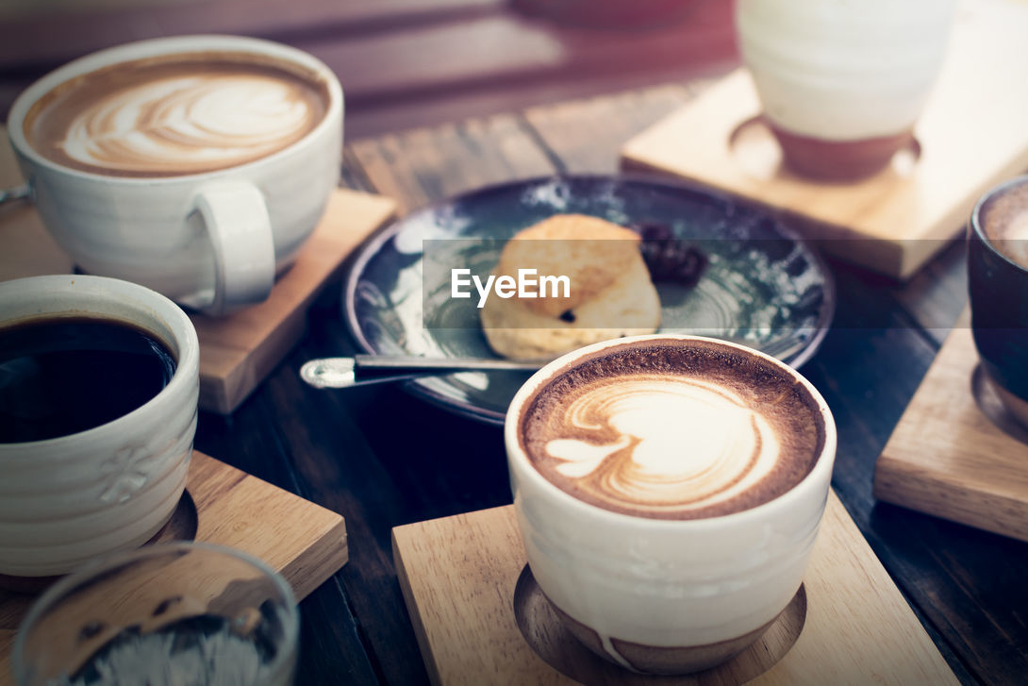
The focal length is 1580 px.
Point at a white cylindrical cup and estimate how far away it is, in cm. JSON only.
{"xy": [665, 557], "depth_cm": 39.6}
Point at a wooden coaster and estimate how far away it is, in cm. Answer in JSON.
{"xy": [495, 642], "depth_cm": 44.6}
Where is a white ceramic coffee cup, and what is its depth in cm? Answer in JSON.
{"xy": [190, 211], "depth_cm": 53.2}
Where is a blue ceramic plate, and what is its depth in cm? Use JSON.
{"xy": [723, 299], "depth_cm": 58.8}
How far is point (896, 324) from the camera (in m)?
0.597
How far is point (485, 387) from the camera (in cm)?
53.3
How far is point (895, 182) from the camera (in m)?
0.666
